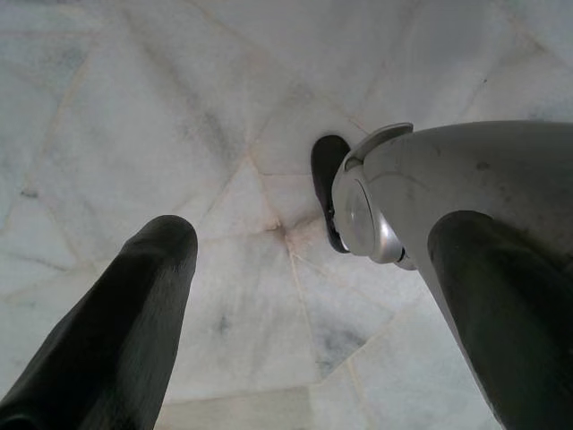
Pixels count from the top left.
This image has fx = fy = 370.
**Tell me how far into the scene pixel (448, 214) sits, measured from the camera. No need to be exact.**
Roughly 10 cm

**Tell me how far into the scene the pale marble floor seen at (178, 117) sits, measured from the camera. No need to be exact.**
Roughly 57 cm

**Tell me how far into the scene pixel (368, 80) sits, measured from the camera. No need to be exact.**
Roughly 54 cm

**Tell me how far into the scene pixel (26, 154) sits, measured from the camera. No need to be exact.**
Roughly 60 cm

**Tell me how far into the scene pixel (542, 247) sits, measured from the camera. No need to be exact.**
Roughly 8 cm

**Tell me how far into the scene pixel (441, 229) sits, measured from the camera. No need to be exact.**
Roughly 10 cm

